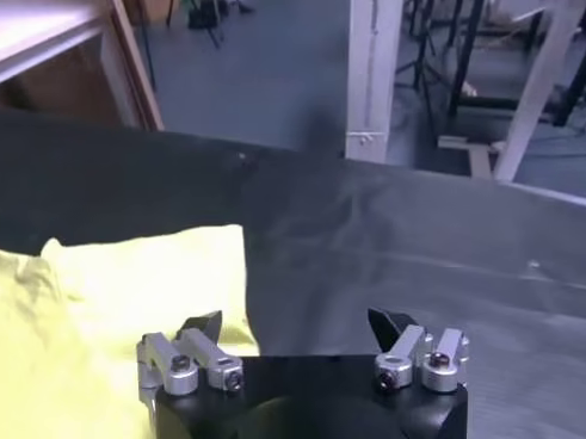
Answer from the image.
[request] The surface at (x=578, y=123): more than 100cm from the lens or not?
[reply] yes
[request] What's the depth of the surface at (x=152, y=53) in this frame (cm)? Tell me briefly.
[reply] 311cm, roughly.
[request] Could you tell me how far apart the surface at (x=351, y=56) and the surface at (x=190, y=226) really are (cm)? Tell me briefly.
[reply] Roughly 79cm.
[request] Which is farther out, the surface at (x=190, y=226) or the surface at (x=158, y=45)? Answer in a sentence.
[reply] The surface at (x=158, y=45) is more distant.
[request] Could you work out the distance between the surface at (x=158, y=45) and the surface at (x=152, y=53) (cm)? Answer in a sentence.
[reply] It's about 15cm.
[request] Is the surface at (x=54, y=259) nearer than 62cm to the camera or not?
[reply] yes
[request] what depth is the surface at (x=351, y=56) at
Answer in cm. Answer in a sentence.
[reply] That's 99cm.
